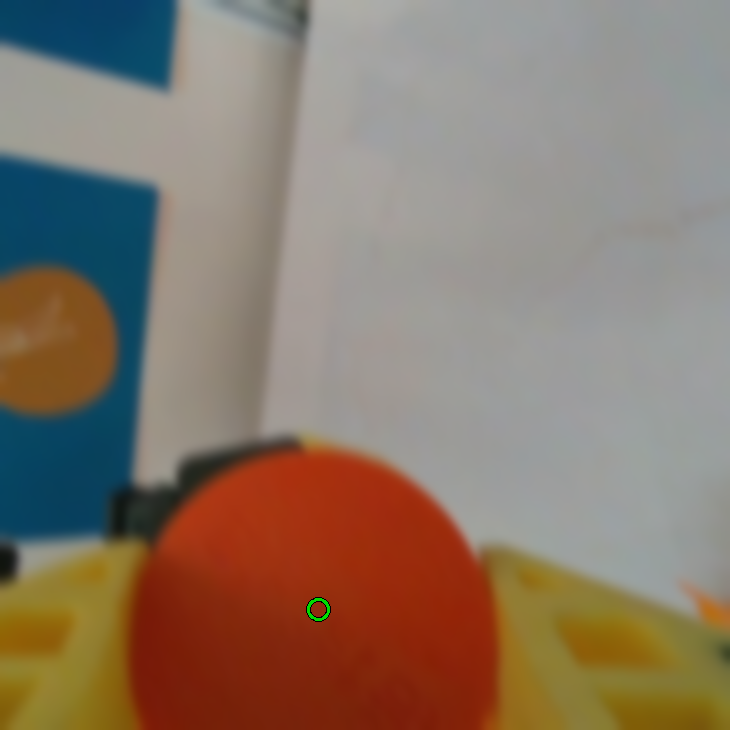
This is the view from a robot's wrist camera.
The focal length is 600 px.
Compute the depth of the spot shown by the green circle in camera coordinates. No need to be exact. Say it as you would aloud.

seventy-seven millimetres

